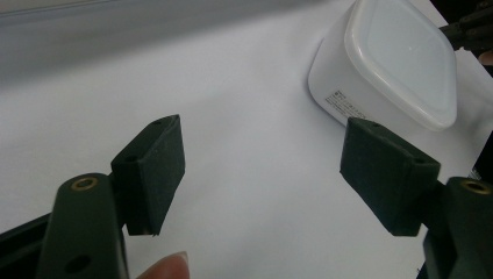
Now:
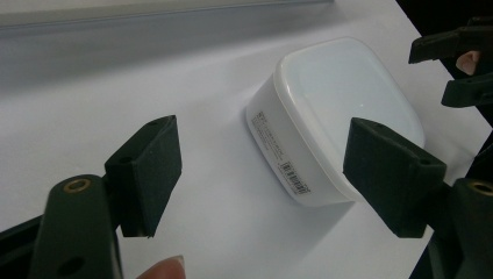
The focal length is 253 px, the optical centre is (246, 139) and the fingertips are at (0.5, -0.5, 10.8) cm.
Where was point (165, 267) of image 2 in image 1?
[168, 264]
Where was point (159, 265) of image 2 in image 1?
[162, 262]
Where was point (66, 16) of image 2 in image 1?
[58, 1]
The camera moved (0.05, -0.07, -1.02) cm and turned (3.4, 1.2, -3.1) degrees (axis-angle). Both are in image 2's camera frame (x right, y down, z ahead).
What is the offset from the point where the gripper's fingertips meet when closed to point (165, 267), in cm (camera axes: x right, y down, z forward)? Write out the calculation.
In image 1: (168, 264)
Lens distortion: small, but the parallax is too slight for a reliable depth
Estimated depth: about 14.1 cm
Right of the camera = (x - centre x) * depth / focal length = (165 - 246) * 14.1 / 253 = -4.5 cm
Down from the camera = (y - centre y) * depth / focal length = (267 - 139) * 14.1 / 253 = 7.1 cm
From the fingertips = (right, down, depth) - fingertips = (-4.5, 7.1, 14.1) - (0.5, -0.5, 10.8) = (-5.0, 7.6, 3.3) cm
Between the fingers? no
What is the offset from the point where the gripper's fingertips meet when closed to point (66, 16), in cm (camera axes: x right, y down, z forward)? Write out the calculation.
In image 1: (58, 1)
Lens distortion: small
With the camera's turn undone = (58, 1) rotated by (-3.4, -1.2, 3.1) degrees = (63, 8)
Shift in y = 8 - 16 = -8 px, too small to triangulate
Estimated depth: about 17.1 cm
Right of the camera: about -12.3 cm
Down from the camera: about -8.4 cm
From the fingertips = (right, down, depth) - fingertips = (-12.3, -8.4, 17.1) - (0.5, -0.5, 10.8) = (-12.8, -7.9, 6.3) cm
Between the fingers? no
